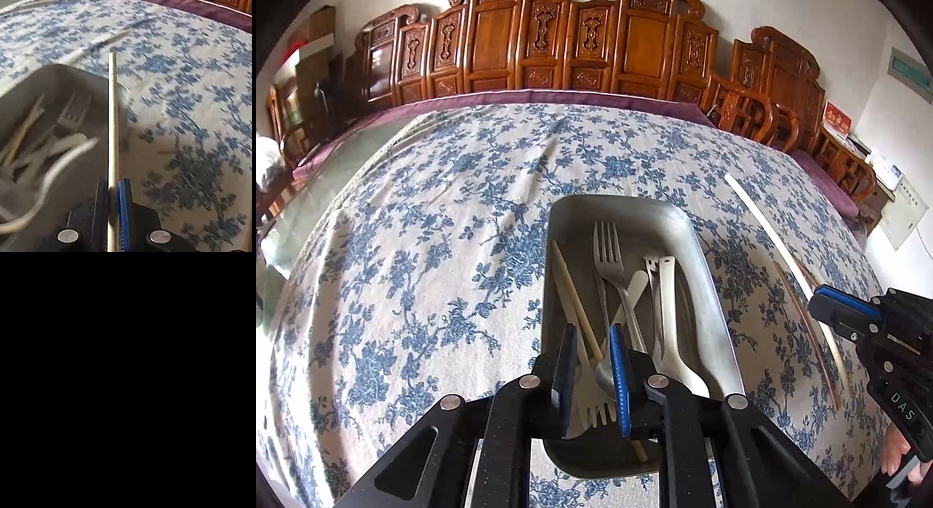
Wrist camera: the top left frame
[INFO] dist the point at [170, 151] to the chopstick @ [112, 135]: 6 inches
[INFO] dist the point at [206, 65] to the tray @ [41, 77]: 11 inches
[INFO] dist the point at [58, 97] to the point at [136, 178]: 6 inches
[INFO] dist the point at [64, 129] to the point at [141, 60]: 7 inches
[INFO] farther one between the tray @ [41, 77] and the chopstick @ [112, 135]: the tray
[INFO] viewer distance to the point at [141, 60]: 16 inches
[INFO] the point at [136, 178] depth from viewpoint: 10 inches
